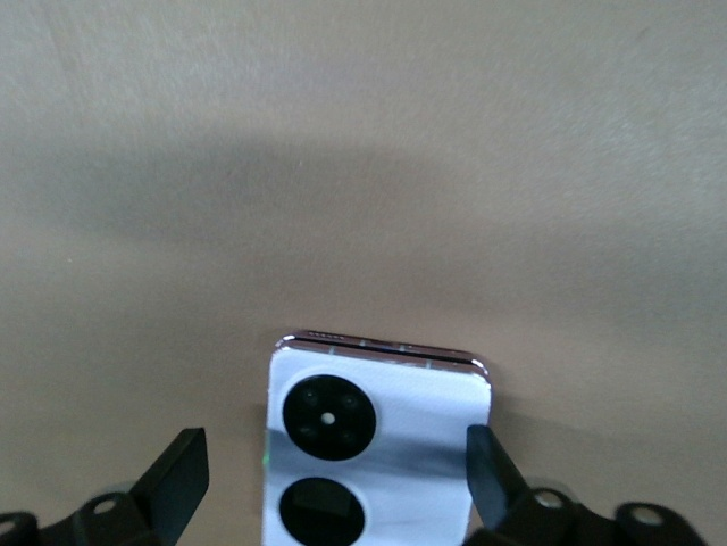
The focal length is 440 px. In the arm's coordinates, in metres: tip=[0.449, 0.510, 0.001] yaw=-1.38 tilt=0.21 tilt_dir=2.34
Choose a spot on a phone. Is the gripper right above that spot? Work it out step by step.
Phone: at (375, 449)
Spot straight below the gripper: (337, 435)
Error right in the image ≈ 0.016 m
Error up in the image ≈ 0.006 m (measured parallel to the ground, though from here the point appears below the landing spot)
Image right, in the arm's axes = (cos(yaw), sin(yaw)) = (cos(-1.38), sin(-1.38)) = (0.190, -0.982)
Image up, in the arm's axes = (-sin(yaw), cos(yaw)) = (0.982, 0.190)
Move = error right × image right + error up × image up = 0.016 × (0.190, -0.982) + 0.006 × (0.982, 0.190) = (0.009, -0.015) m
New position = tip + move = (0.449, 0.510) + (0.009, -0.015) = (0.458, 0.495) m
Distance to move = √(0.009² + (-0.015)²) = 0.017 m
Lined up (within 0.02 m)? 0.017 < 0.02, so yes
